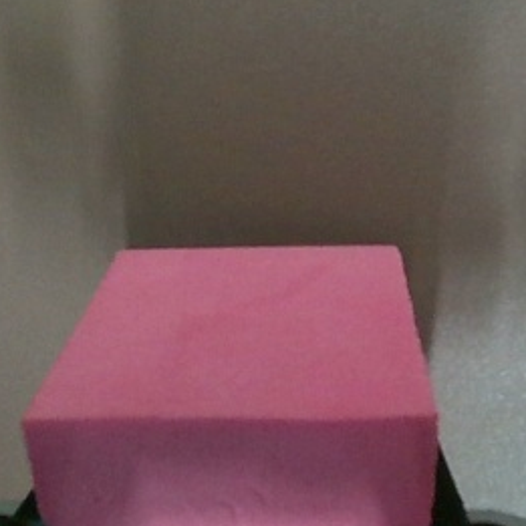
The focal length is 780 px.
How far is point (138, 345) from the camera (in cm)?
12.9
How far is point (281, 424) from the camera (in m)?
0.110
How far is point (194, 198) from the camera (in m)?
0.177
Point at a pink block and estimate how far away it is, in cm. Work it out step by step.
Location: (230, 426)
Edge pixels: (31, 458), (434, 458)
Size in the image = 434 − 31 = 403 px
Real size ≈ 5.8 cm
Distance from the camera = focal length × real size / size in the image = 780 × 5.8 / 403 = 11.2 cm
